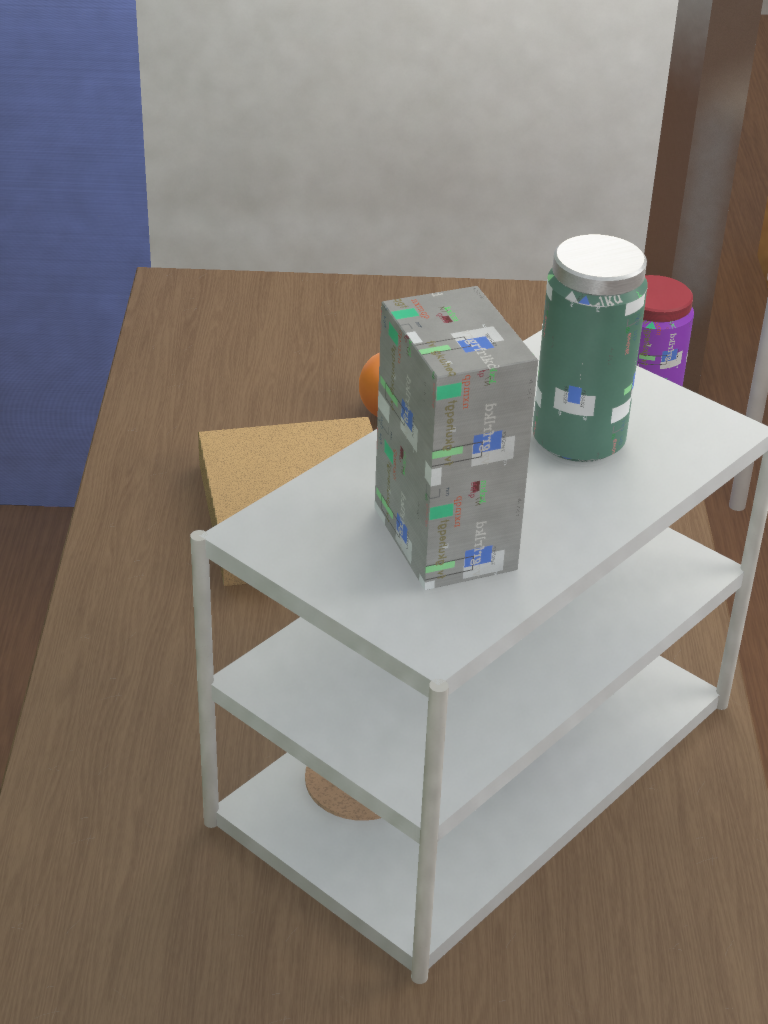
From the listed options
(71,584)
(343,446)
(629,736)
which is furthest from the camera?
(343,446)

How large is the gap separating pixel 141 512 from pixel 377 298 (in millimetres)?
474

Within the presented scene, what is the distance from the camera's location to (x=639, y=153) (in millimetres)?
2138

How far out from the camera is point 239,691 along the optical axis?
1252mm

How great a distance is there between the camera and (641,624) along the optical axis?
1.32m

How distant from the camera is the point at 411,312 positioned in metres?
1.10

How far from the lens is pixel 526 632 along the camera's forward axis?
1.13 m

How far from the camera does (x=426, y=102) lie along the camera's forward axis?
6.897 ft

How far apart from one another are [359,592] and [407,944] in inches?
11.00

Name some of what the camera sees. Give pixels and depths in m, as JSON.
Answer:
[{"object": "jar", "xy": [589, 347], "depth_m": 1.197}]

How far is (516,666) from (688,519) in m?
0.46

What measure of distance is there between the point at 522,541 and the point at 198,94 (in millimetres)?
1103

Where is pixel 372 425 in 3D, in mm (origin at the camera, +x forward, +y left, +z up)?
(1792, 12, 89)

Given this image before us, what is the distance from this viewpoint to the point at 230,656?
1503 millimetres

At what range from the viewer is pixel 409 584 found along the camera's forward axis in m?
1.14

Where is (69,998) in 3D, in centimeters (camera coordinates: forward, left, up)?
(121.4, 22.0, -34.1)

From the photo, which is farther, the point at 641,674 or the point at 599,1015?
the point at 641,674

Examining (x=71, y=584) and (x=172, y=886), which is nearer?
(x=172, y=886)
